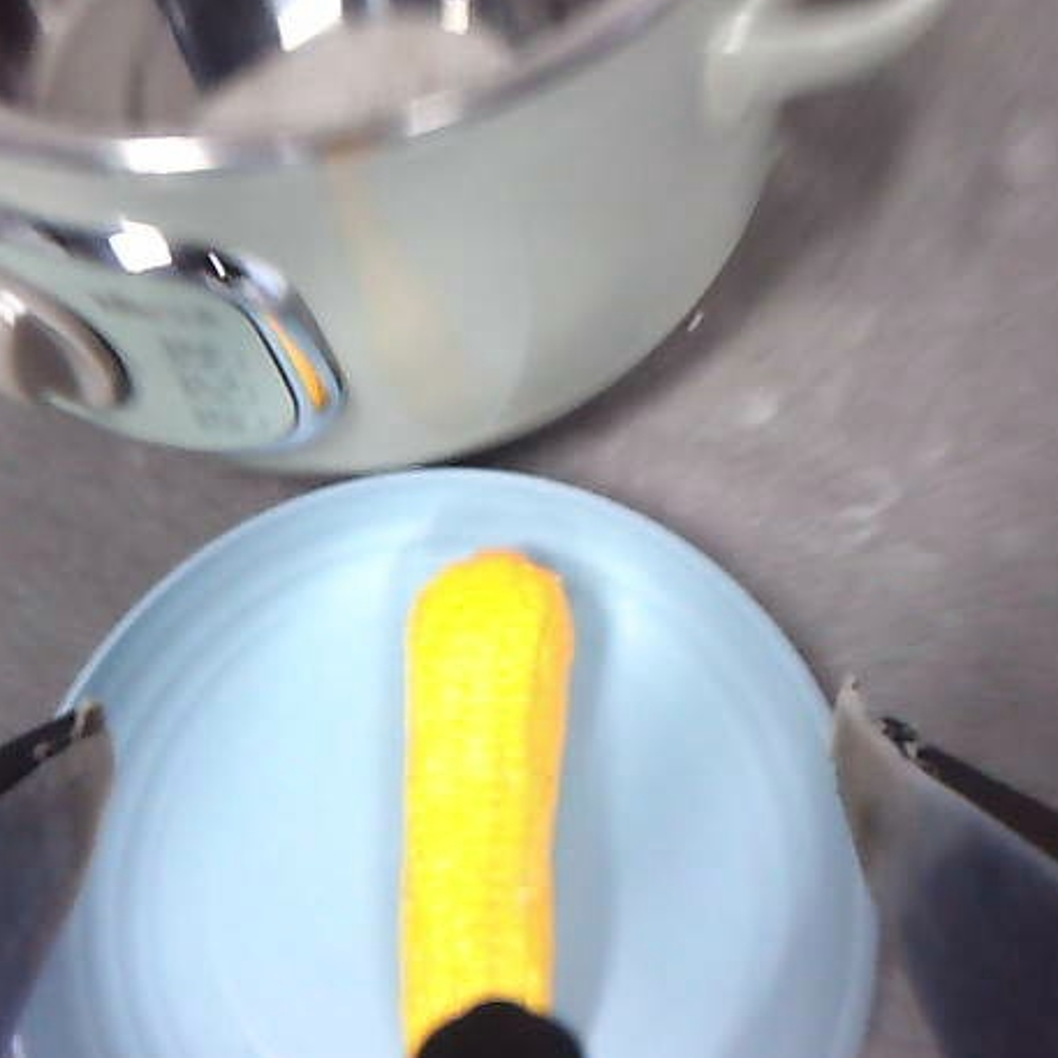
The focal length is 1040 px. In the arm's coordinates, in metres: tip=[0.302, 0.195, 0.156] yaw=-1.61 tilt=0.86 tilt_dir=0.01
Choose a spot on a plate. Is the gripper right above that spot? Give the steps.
Plate: pixel (223, 957)
Spot straight below the gripper: (502, 876)
Gap right in the image ≈ -0.069 m
Gap up in the image ≈ -0.013 m
Image right, in the arm's axes = (cos(yaw), sin(yaw)) = (cos(-1.61), sin(-1.61)) = (-0.039, -0.999)
Image up, in the arm's axes = (-sin(yaw), cos(yaw)) = (0.999, -0.039)
Move = gap right × image right + gap up × image up = -0.069 × (-0.039, -0.999) + (-0.013) × (0.999, -0.039) = (-0.010, 0.069) m
Goal = tip + move = (0.302, 0.195) + (-0.010, 0.069) = (0.292, 0.264) m
Distance to move = √((-0.010)² + 0.069²) = 0.070 m
Lined up (within 0.02 m)? 0.070 ≥ 0.02, so no
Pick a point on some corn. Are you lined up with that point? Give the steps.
Corn: pixel (491, 621)
Spot straight below the gripper: (502, 876)
Gap right in the image ≈ -0.002 m
Gap up in the image ≈ 0.057 m
Image right, in the arm's axes = (cos(yaw), sin(yaw)) = (cos(-1.61), sin(-1.61)) = (-0.039, -0.999)
Image up, in the arm's axes = (-sin(yaw), cos(yaw)) = (0.999, -0.039)
Move = gap right × image right + gap up × image up = -0.002 × (-0.039, -0.999) + 0.057 × (0.999, -0.039) = (0.057, 0.000) m
Goal = tip + move = (0.302, 0.195) + (0.057, 0.000) = (0.359, 0.195) m
Distance to move = √(0.057² + 0.000²) = 0.057 m
Lined up (within 0.02 m)? 0.057 ≥ 0.02, so no
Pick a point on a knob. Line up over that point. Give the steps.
Knob: pixel (33, 348)
Spot straight below the gripper: (502, 876)
Gap right in the image ≈ -0.100 m
Gap up in the image ≈ 0.100 m
Image right, in the arm's axes = (cos(yaw), sin(yaw)) = (cos(-1.61), sin(-1.61)) = (-0.039, -0.999)
Image up, in the arm's axes = (-sin(yaw), cos(yaw)) = (0.999, -0.039)
Move = gap right × image right + gap up × image up = -0.100 × (-0.039, -0.999) + 0.100 × (0.999, -0.039) = (0.104, 0.096) m
Goal = tip + move = (0.302, 0.195) + (0.104, 0.096) = (0.406, 0.291) m
Distance to move = √(0.104² + 0.096²) = 0.142 m
Already lined up (within 0.02 m)? 0.142 ≥ 0.02, so no
